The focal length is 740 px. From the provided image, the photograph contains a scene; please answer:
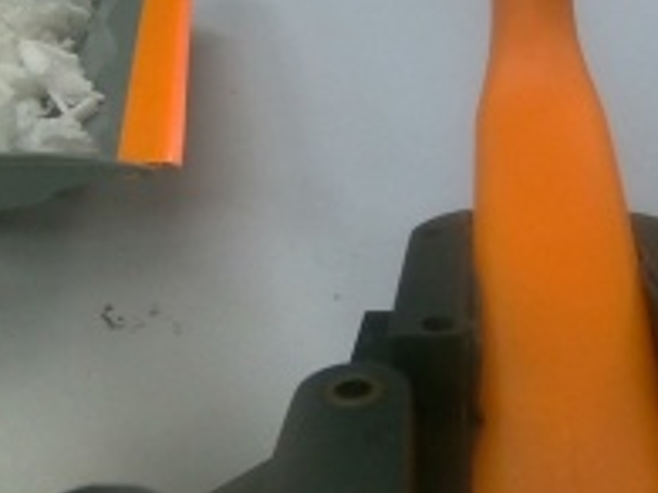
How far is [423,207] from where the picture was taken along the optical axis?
0.809ft

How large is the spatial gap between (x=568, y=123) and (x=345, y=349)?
0.370ft

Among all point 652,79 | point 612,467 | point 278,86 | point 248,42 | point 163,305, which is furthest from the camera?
point 248,42

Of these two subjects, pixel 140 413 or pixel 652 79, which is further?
pixel 652 79

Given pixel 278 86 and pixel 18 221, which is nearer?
pixel 18 221

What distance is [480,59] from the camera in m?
0.300

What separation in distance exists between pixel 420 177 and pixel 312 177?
4.0 centimetres

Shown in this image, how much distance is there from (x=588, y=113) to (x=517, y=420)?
2.64 inches

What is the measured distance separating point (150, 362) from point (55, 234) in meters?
0.079

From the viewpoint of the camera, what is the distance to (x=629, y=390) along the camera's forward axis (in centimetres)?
7.8

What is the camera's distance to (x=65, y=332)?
24.7cm

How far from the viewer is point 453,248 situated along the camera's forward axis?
102 mm

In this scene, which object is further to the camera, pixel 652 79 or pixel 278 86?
pixel 278 86

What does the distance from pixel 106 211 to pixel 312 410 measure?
0.757 ft

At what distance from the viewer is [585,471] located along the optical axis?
2.86 inches

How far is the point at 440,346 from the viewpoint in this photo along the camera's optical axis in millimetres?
77

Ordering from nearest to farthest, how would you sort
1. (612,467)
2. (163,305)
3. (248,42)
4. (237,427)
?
(612,467)
(237,427)
(163,305)
(248,42)

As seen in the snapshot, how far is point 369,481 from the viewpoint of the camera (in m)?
0.060

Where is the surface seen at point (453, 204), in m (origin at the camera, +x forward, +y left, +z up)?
(0.245, -0.042, 0.014)

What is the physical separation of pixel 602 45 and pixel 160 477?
22.8 cm

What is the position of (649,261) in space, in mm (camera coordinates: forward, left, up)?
(88, -40, -2)

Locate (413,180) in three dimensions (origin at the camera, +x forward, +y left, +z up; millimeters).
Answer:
(258, -30, 23)

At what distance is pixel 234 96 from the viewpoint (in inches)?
12.70
